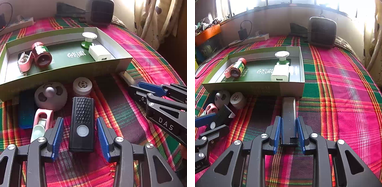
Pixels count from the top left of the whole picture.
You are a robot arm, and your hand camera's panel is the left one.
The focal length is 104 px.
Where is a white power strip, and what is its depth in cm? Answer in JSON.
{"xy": [12, 26], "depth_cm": 29.8}
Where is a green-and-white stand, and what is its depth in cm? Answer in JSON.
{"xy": [88, 40], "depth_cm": 21.5}
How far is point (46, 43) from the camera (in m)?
0.227
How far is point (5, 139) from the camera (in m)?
0.103
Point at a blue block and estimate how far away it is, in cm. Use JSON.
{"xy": [26, 110], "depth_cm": 11.8}
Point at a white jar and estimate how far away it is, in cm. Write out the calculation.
Location: (82, 86)
Edges: (72, 86), (92, 86)
Size in the image = 92 - 72 = 20 px
Real size: about 2.7 cm
Depth = focal length * real size / size in the image = 104 * 2.7 / 20 = 14.0 cm
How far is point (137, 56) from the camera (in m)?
0.246
